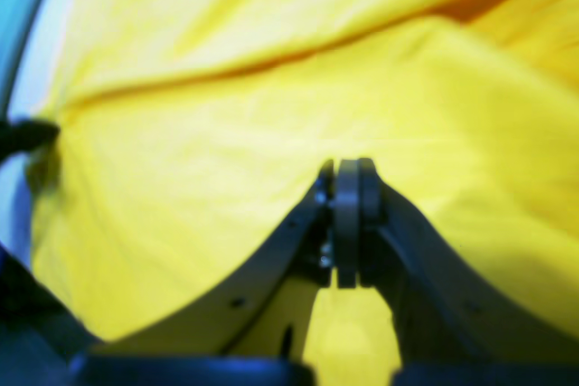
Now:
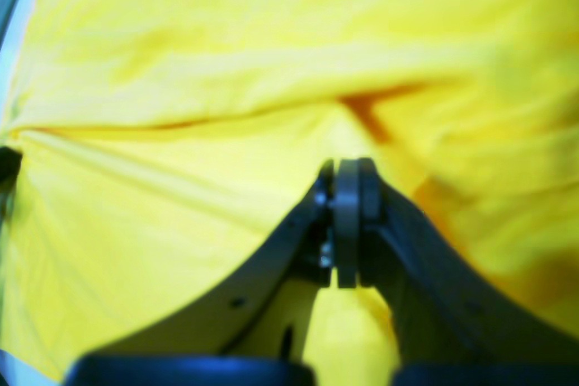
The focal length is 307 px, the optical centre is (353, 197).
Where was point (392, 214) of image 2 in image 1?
on the gripper
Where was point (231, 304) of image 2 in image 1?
on the gripper
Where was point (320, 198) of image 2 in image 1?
on the gripper
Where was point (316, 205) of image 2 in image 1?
on the gripper
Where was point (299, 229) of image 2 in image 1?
on the gripper
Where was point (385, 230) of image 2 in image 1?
on the gripper
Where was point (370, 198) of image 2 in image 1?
on the gripper
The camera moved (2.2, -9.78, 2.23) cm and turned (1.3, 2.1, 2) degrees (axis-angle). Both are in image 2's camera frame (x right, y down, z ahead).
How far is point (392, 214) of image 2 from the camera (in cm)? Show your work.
Match in image 1: it moves with the camera, so can't triangulate
Depth by eye ≈ 8.6 cm
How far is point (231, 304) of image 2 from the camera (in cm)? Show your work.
Match in image 1: it moves with the camera, so can't triangulate
Depth by eye ≈ 5.8 cm
